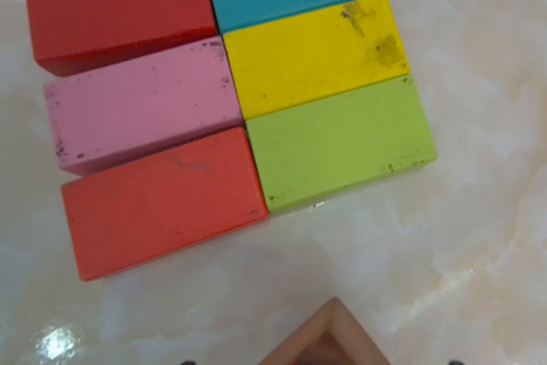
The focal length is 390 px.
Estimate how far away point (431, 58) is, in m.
0.151
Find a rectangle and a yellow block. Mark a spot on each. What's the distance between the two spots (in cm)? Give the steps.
Rectangle: pixel (339, 141), depth ~ 12.8 cm
Yellow block: pixel (301, 58), depth ~ 13.2 cm
Offset in the image plane ~ 3.0 cm
Depth offset = 13.2 - 12.8 = 0.4 cm
Distance = sqrt(offset in the image plane**2 + depth offset**2) = sqrt(3.0**2 + 0.4**2) = 3.0 cm
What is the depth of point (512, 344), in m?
0.135
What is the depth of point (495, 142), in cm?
14.7
